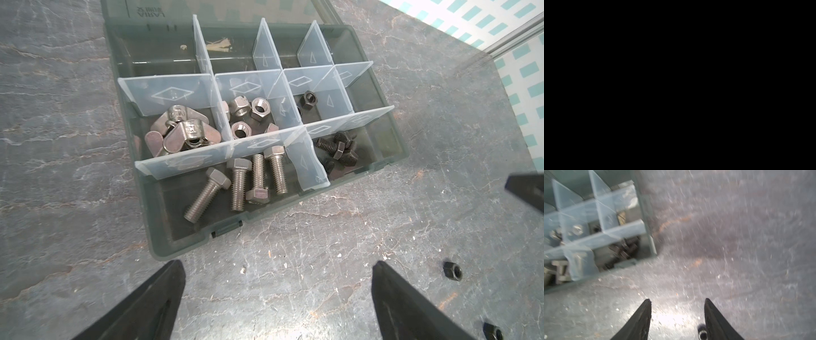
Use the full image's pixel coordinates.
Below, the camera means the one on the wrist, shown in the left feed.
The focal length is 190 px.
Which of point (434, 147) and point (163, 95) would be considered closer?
point (163, 95)

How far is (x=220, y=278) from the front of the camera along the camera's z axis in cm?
18.4

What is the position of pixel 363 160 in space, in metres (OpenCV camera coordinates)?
(0.130, -0.005, 0.280)

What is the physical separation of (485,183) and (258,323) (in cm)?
48.8

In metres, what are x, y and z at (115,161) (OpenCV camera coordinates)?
(-0.152, -0.002, 0.180)

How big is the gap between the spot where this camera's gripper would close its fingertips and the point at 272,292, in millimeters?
125

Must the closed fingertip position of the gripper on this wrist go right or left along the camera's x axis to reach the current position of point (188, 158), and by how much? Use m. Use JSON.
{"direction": "left", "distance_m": 0.072}

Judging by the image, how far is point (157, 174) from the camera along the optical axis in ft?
0.54

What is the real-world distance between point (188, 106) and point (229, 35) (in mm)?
91

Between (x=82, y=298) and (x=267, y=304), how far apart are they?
153mm

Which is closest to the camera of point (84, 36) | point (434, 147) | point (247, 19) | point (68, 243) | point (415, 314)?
point (415, 314)

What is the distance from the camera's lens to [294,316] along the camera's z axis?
19.6cm

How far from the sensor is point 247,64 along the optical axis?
255 mm

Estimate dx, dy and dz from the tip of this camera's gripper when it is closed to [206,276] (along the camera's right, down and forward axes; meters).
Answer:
(-0.065, 0.049, 0.086)

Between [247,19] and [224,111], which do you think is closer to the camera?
[224,111]

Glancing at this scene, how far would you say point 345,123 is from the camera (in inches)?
9.45

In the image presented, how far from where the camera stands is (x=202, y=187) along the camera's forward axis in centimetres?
19.5

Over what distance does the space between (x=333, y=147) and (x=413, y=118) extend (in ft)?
0.72

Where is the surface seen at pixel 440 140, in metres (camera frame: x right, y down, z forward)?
(0.315, -0.042, 0.363)

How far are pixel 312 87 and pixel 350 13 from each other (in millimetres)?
233

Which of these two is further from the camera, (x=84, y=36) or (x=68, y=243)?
(x=84, y=36)

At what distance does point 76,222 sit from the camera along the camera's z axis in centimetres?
16.0

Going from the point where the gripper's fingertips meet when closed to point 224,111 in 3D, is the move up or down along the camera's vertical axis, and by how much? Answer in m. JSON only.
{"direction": "up", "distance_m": 0.094}

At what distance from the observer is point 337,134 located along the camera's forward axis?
25.9 centimetres

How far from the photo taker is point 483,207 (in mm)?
354

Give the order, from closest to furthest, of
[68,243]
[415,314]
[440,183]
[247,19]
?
[415,314] < [68,243] < [247,19] < [440,183]

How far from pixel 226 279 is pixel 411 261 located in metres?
0.25
